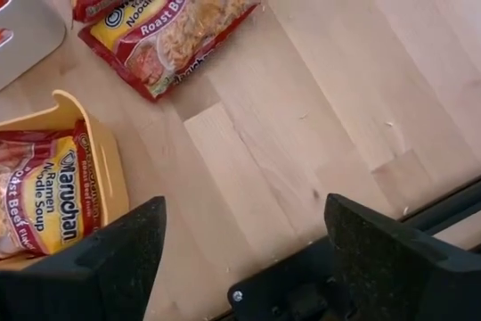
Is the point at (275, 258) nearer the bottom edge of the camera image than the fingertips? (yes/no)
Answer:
Yes.
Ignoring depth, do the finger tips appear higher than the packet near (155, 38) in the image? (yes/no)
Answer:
No.
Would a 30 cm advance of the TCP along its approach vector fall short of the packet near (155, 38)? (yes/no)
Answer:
No.
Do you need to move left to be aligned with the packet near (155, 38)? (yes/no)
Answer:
Yes.
